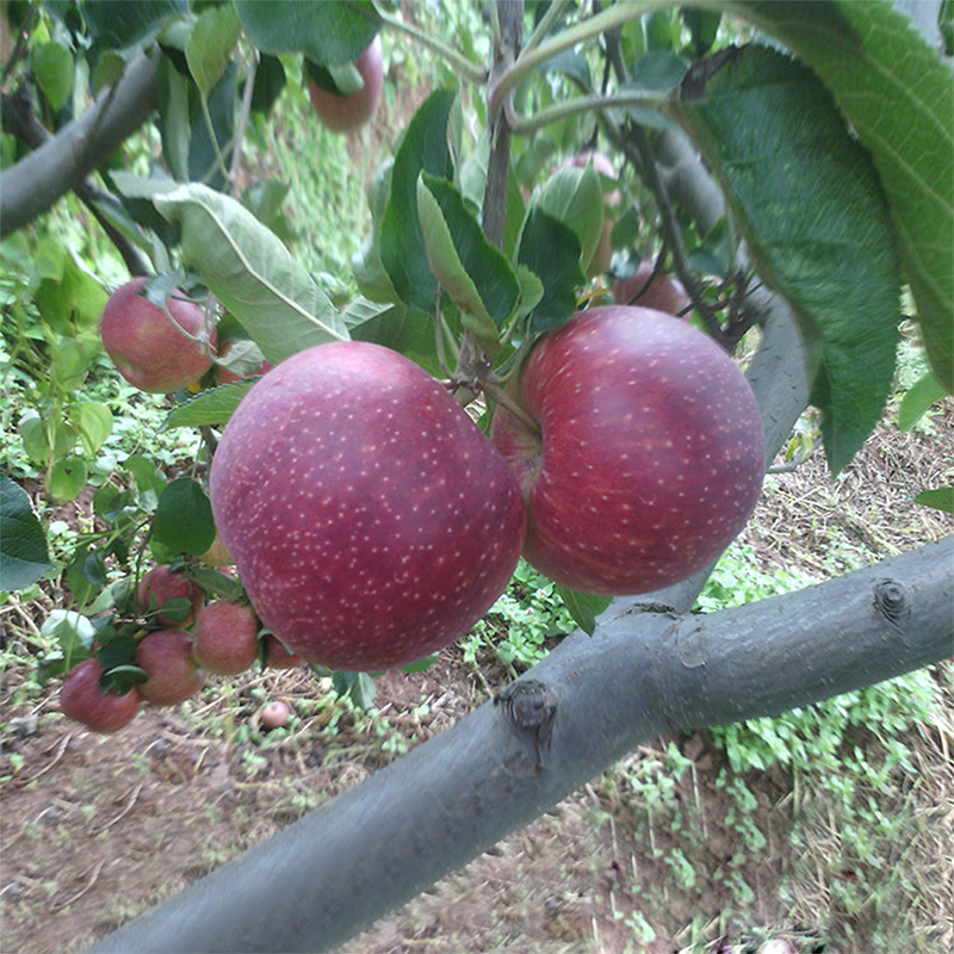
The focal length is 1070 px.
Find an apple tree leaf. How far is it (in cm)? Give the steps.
Position in the image: (807, 222)
Edges: (739, 50), (879, 415)
Size in pixels = √((879 − 739)² + (415 − 50)²) = 391 px
Actual size ≈ 8.3 cm
Distance = focal length × actual size ÷ size in pixels = 1070 × 8.3 ÷ 391 = 22.7 cm
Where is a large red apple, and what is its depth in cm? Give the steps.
Position in the image: (363, 508)
Edges: (282, 363), (439, 646)
Size in pixels = √((439 − 282)² + (646 − 363)²) = 324 px
Actual size ≈ 7.6 cm
Distance = focal length × actual size ÷ size in pixels = 1070 × 7.6 ÷ 324 = 25.1 cm
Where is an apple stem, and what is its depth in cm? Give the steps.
Position in the image: (510, 406)
Edges: (484, 382), (541, 433)
Size in pixels = √((541 − 484)² + (433 − 382)²) = 76 px
Actual size ≈ 2.0 cm
Distance = focal length × actual size ÷ size in pixels = 1070 × 2.0 ÷ 76 = 28.2 cm
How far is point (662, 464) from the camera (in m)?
0.249
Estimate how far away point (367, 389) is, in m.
0.248
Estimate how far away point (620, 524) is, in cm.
25.4
